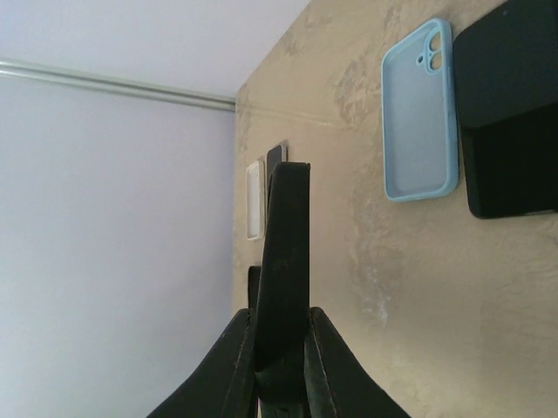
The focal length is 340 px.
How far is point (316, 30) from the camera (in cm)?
49.1
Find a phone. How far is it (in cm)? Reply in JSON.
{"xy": [506, 52], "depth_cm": 23.0}
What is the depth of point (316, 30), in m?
0.493
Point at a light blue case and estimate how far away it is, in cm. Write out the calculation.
Position in the image: (421, 163)
Edge pixels: (416, 28), (422, 198)
Apparent span = √((422 − 416)² + (198 − 28)²) = 170 px
True span ≈ 15.4 cm
Distance = focal length × true span / apparent span = 340 × 15.4 / 170 = 30.8 cm
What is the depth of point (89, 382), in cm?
72.9
